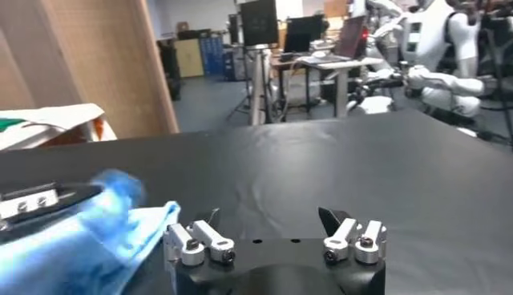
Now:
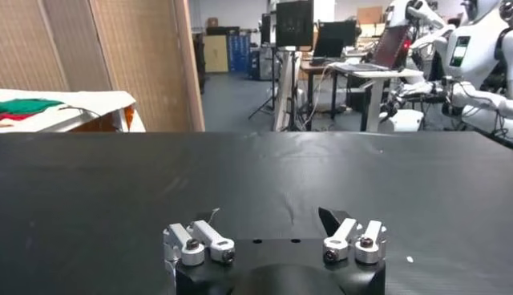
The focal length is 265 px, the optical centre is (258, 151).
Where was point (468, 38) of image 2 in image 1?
[419, 24]
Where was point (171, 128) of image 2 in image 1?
[147, 136]
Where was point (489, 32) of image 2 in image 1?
[437, 17]
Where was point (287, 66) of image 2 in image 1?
[256, 64]
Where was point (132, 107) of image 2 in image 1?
[101, 119]
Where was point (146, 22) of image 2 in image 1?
[109, 32]
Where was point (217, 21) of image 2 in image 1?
[187, 25]
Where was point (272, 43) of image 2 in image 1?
[240, 43]
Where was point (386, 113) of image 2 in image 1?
[355, 101]
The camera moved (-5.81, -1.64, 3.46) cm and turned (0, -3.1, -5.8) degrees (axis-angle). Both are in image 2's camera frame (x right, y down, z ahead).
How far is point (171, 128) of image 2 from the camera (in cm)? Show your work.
Match in image 1: (147, 136)
Lens distortion: small
Corrected for the turn = (147, 136) rotated by (0, 3.1, 5.8) degrees = (165, 126)
Disparity in x = 165 − 171 = -6 px, too small to triangulate
Depth ≈ 206.5 cm
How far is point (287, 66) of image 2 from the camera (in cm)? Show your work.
Match in image 1: (256, 64)
Lens distortion: small
Corrected for the turn = (256, 64) rotated by (0, 3.1, 5.8) degrees = (279, 65)
Disparity in x = 279 − 287 = -8 px, too small to triangulate
Depth ≈ 240.5 cm
